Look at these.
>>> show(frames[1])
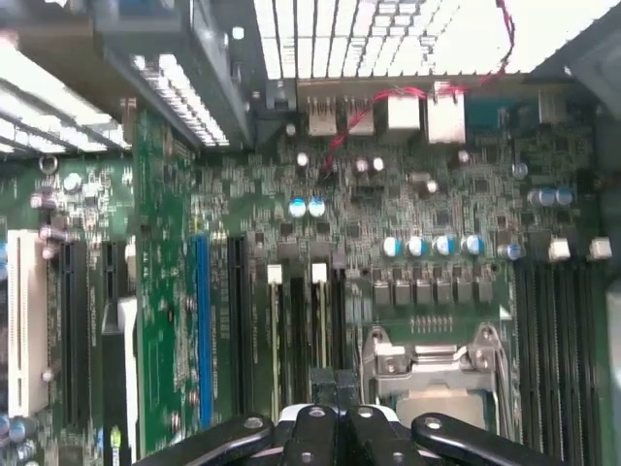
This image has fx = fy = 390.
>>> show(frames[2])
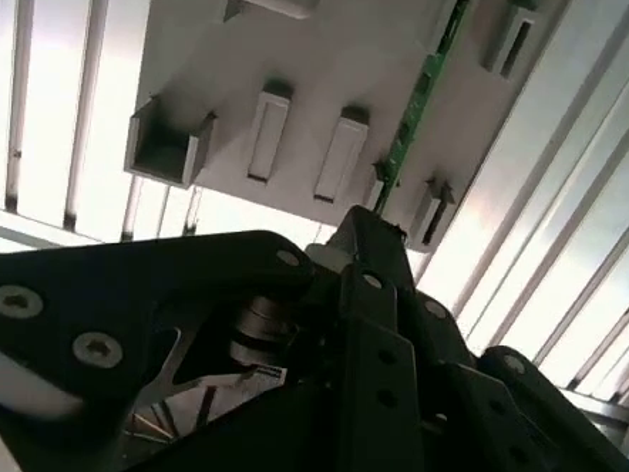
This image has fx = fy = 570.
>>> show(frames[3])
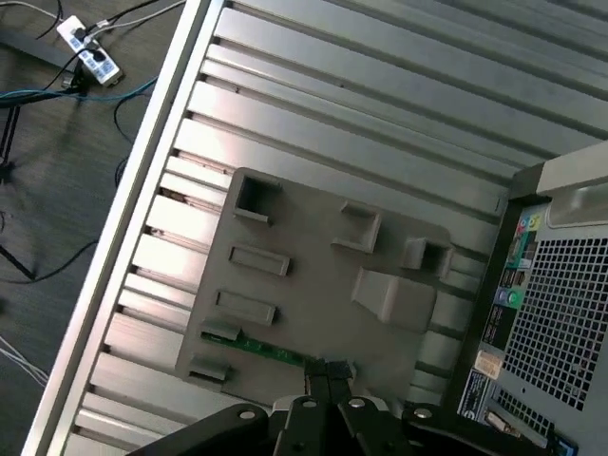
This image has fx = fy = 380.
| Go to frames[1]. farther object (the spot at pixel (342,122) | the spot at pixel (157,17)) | spot at pixel (342,122) |
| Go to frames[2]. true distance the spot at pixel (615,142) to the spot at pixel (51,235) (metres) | 0.376 |
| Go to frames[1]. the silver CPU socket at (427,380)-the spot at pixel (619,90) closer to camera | spot at pixel (619,90) |
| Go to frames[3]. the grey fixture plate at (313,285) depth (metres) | 0.354 |
